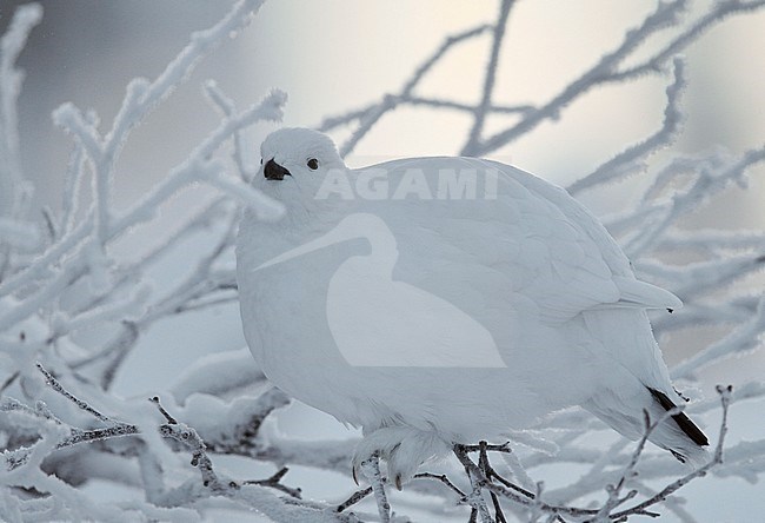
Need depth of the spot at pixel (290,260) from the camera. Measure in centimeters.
87.3
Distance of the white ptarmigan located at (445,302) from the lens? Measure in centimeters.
85.9
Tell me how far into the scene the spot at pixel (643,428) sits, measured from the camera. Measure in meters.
0.949
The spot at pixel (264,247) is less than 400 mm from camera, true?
no
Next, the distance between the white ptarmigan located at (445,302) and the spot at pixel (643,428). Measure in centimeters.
18.3
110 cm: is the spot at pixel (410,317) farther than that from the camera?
no
